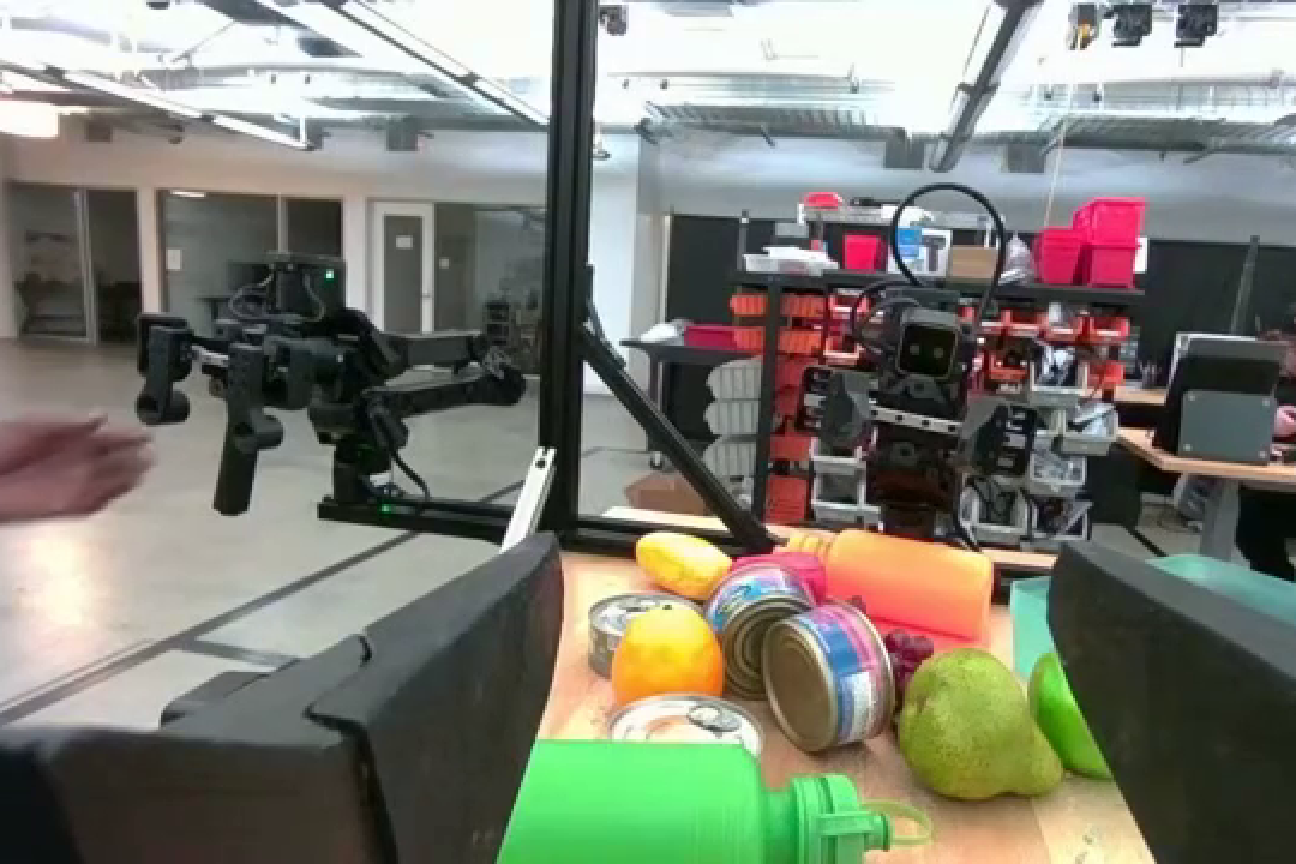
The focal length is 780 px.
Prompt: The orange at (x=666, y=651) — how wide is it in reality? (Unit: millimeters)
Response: about 64 millimeters

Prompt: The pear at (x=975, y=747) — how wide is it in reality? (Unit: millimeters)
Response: about 72 millimeters

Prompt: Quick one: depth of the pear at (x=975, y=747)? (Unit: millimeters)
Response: about 408 millimeters

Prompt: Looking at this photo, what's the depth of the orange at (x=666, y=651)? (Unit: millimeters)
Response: about 469 millimeters

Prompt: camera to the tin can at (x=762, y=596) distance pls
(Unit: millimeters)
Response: about 523 millimeters

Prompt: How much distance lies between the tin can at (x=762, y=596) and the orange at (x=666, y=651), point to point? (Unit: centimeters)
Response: about 8.5 centimeters

